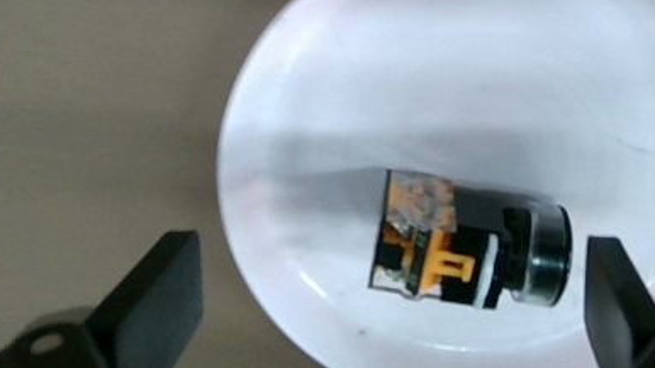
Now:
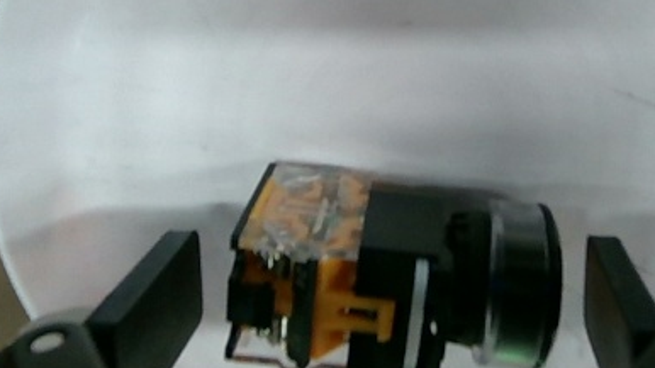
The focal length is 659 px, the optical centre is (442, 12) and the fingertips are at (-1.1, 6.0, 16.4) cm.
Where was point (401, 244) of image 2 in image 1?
[480, 224]
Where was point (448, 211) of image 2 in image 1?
[502, 206]
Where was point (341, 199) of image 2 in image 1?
[437, 195]
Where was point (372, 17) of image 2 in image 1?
[462, 82]
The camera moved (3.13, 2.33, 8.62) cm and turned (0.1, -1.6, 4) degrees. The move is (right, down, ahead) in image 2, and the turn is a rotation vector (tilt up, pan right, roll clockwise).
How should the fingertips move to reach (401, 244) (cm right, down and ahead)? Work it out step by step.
Match in image 1: (480, 224)
Lens distortion: small
Corrected for the turn = (480, 224) rotated by (-0.1, 1.6, -4) degrees = (513, 222)
Disparity in x = 513 - 401 = 112 px
Pixels from centre = 513 - 442 = 71 px
Depth = (focal length · move right - pixels from centre · move ahead) / disparity = (659 · 3.13 - 71 · 8.62) / 112 = (2062.67 - 612.02) / 112 = 1450.65 / 112 = 13.0 cm
Right of the camera = (x - centre x) · depth / focal length = (401 - 442) · 13.0 / 659 = -0.8 cm
Down from the camera = (y - centre y) · depth / focal length = (244 - 12) · 13.0 / 659 = 4.6 cm
Offset = (right, down, depth) - fingertips = (-0.8, 4.6, 13.0) - (-1.1, 6.0, 16.4) = (0.3, -1.4, -3.4) cm
Between the fingers? no
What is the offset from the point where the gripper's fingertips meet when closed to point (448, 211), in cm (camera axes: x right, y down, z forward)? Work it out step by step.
Match in image 1: (502, 206)
Lens distortion: small
Corrected for the turn = (502, 206) rotated by (-0.1, 1.6, -4) degrees = (534, 203)
Disparity in x = 534 - 448 = 86 px
Pixels from centre = 534 - 442 = 92 px
Depth = (focal length · move right - pixels from centre · move ahead) / disparity = (659 · 3.13 - 92 · 8.62) / 86 = (2062.67 - 793.04) / 86 = 1269.63 / 86 = 14.8 cm
Right of the camera = (x - centre x) · depth / focal length = (448 - 442) · 14.8 / 659 = 0.1 cm
Down from the camera = (y - centre y) · depth / focal length = (211 - 12) · 14.8 / 659 = 4.5 cm
Offset = (right, down, depth) - fingertips = (0.1, 4.5, 14.8) - (-1.1, 6.0, 16.4) = (1.2, -1.5, -1.6) cm
Between the fingers? maybe
